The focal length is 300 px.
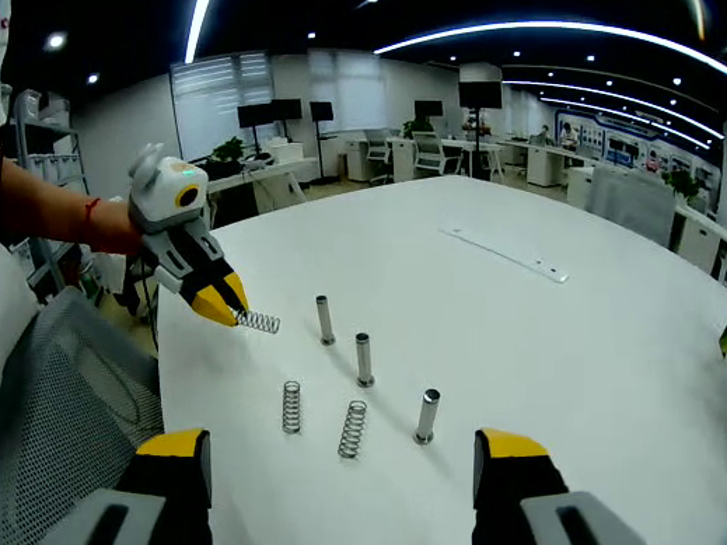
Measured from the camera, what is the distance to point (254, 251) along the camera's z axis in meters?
0.60

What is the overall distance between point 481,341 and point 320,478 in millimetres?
230

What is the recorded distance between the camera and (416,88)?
531.3 cm

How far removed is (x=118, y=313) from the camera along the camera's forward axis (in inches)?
71.12

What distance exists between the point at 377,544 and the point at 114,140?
514.0 centimetres

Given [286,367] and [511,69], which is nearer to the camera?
[286,367]

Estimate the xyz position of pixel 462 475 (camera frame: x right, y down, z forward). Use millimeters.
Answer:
(81, 155, 180)

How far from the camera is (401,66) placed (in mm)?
4961

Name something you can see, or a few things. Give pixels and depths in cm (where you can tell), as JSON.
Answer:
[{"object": "pins", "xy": [364, 357], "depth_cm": 25.7}, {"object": "mesh chair", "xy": [45, 425]}]

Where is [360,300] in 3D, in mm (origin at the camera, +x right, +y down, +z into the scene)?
(-4, 39, 409)

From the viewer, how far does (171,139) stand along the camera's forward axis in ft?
11.35

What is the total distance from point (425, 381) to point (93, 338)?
1.262ft

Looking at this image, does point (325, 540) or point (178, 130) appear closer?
point (325, 540)

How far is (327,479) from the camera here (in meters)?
0.19

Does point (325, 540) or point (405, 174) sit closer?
point (325, 540)

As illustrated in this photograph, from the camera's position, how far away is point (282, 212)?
0.86 metres

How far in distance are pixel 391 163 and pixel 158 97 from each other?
12.451ft

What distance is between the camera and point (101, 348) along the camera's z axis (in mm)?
241
